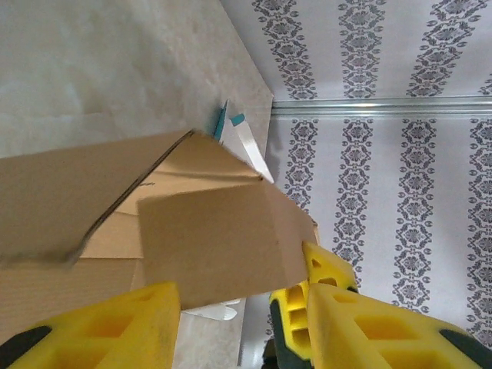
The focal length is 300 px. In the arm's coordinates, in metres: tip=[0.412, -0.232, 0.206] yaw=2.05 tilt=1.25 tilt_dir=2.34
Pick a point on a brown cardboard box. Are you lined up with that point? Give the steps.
Brown cardboard box: pixel (171, 200)
Spot straight below the gripper: (158, 280)
Offset right in the image ~ 0.016 m
Offset up in the image ~ 0.025 m
Image right, in the arm's axes = (cos(yaw), sin(yaw)) = (cos(2.05), sin(2.05)) = (-0.461, 0.887)
Image up, in the arm's axes = (-sin(yaw), cos(yaw)) = (-0.887, -0.461)
Move = offset right * image right + offset up * image up = 0.016 * (-0.461, 0.887) + 0.025 * (-0.887, -0.461) = (-0.030, 0.003) m
Target = tip + move = (0.412, -0.232) + (-0.030, 0.003) = (0.382, -0.229) m
Length of the move = sqrt((-0.030)**2 + 0.003**2) = 0.030 m
Lined up (within 0.02 m)? 0.030 >= 0.02, so no
